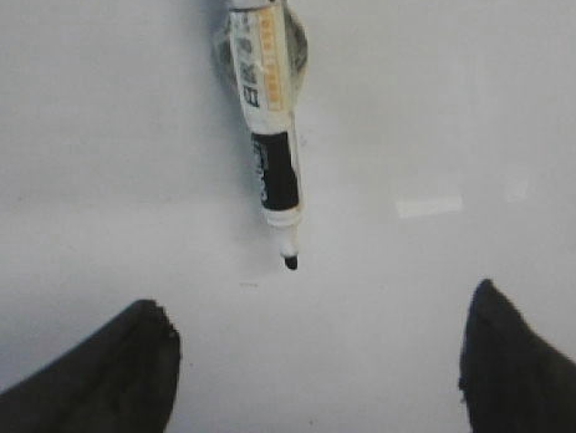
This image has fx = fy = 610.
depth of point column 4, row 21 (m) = 0.194
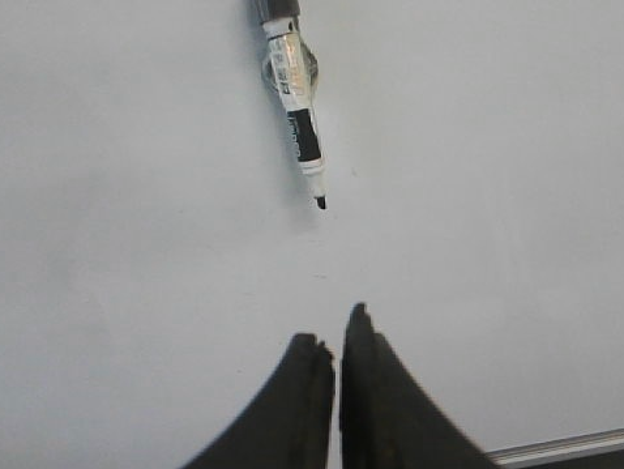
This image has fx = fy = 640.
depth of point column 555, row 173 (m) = 0.391
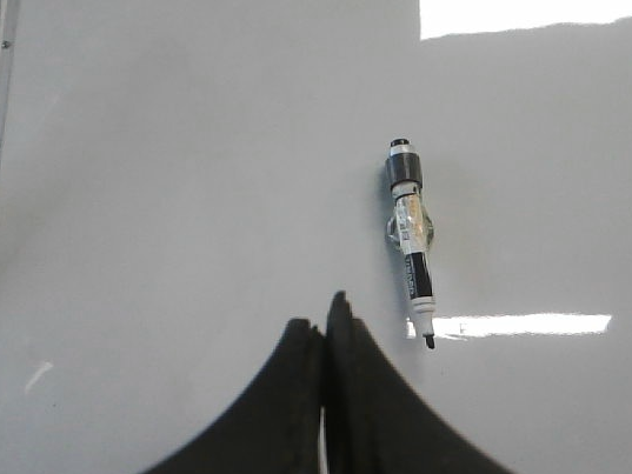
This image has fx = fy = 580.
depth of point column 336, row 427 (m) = 0.099
